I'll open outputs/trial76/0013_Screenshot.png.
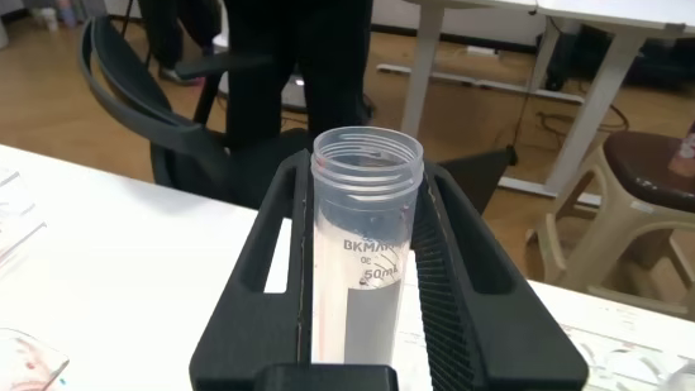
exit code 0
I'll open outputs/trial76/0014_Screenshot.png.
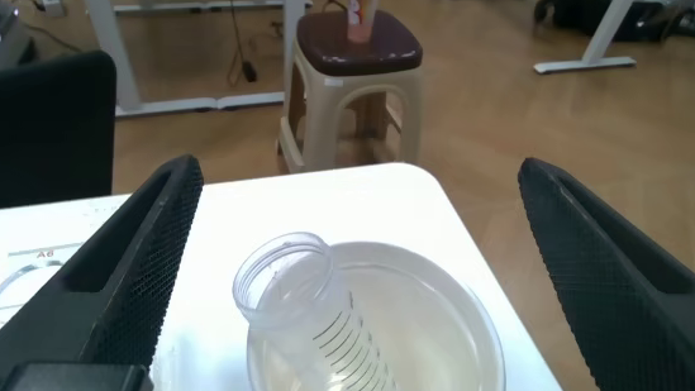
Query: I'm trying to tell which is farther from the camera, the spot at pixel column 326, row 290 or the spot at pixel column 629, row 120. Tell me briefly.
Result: It's the spot at pixel column 629, row 120.
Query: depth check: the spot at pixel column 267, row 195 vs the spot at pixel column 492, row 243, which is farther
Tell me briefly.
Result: The spot at pixel column 492, row 243 is further away.
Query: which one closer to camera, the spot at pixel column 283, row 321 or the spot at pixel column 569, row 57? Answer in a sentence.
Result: The nearer one is the spot at pixel column 283, row 321.
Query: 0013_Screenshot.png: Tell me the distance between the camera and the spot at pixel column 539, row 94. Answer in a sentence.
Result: The spot at pixel column 539, row 94 sits about 234 centimeters away.
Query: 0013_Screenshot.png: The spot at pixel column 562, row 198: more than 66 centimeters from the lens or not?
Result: Yes
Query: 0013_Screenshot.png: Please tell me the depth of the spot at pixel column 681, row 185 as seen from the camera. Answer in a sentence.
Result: The camera is 96 centimeters from the spot at pixel column 681, row 185.
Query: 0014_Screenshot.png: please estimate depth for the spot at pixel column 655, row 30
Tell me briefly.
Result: 223 centimeters or so.
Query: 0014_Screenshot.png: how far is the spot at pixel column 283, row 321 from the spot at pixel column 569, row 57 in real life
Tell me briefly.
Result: Looks like 236 centimeters.
